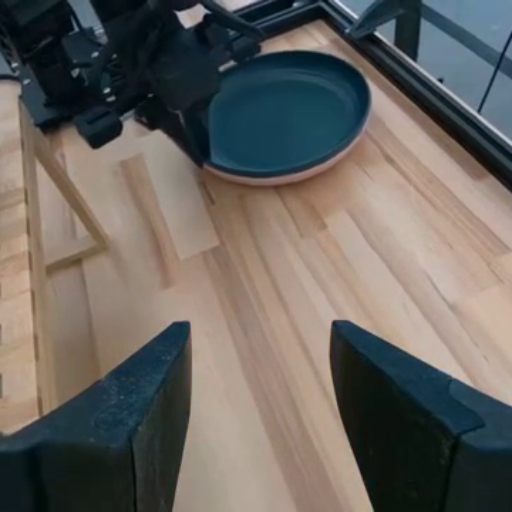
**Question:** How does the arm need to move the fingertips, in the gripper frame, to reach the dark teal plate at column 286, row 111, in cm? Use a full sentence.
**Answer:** The hand-frame displacement from the fingertips to the dark teal plate at column 286, row 111 is 5.8 centimeters right, 2.7 centimeters up and 43.7 centimeters forward.

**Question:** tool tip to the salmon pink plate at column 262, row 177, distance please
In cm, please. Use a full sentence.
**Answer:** Distance from the claw tips to the salmon pink plate at column 262, row 177 is estimated at 34.7 centimeters.

